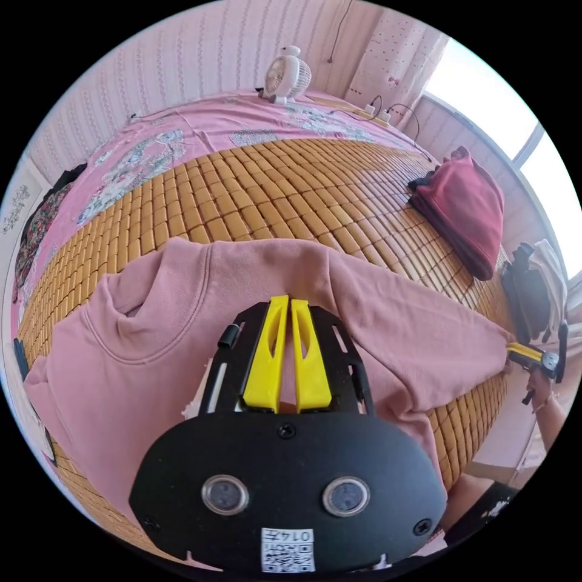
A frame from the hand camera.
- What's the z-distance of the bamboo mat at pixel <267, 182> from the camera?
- 0.261 m.
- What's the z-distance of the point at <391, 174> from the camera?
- 0.349 m.
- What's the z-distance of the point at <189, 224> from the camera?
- 0.215 m.
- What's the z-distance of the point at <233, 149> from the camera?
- 0.290 m.
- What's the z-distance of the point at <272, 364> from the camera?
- 0.074 m.
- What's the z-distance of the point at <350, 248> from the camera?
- 0.237 m.
